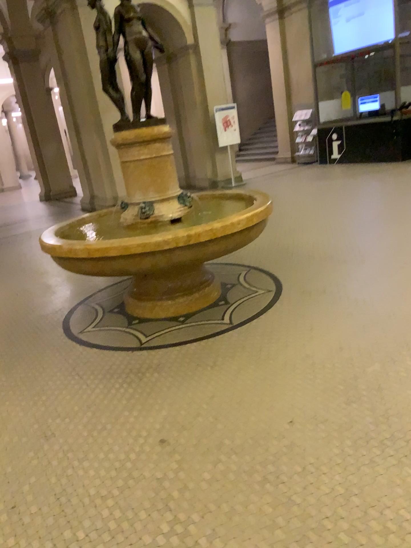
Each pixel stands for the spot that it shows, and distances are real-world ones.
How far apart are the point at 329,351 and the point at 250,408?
726 mm

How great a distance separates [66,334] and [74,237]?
0.81 m

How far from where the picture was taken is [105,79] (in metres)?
3.56

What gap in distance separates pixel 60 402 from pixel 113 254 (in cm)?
98

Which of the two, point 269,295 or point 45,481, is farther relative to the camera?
point 269,295

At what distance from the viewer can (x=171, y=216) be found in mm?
3697

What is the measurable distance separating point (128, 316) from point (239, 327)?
39.9 inches

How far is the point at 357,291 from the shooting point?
3625mm

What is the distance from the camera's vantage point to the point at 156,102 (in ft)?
11.8

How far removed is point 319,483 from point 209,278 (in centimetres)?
259

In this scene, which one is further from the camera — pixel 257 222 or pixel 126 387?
pixel 257 222

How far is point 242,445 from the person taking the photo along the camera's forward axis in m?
2.12

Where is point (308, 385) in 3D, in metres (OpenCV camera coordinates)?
(0.57, 0.65, 2.50)

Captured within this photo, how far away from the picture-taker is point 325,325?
3.15 meters

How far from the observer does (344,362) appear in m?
2.67

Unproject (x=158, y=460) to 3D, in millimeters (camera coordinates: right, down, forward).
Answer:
(-214, 892, 2107)

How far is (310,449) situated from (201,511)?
21.9 inches

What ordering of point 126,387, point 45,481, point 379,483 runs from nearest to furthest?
point 379,483 → point 45,481 → point 126,387

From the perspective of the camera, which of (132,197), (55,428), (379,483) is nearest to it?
(379,483)

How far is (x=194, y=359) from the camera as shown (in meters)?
2.98

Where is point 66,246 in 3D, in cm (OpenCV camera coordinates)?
(-99, -16, 325)

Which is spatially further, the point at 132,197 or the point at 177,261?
the point at 132,197

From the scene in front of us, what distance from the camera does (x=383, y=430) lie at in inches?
81.3
